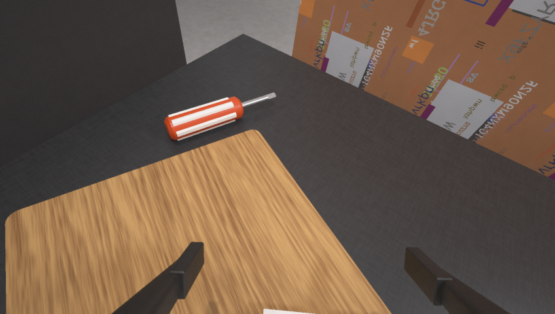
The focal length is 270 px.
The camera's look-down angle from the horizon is 51°.
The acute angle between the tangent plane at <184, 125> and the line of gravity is 36°.
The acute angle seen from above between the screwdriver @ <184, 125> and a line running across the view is 32°.
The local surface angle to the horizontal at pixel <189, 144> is 0°.
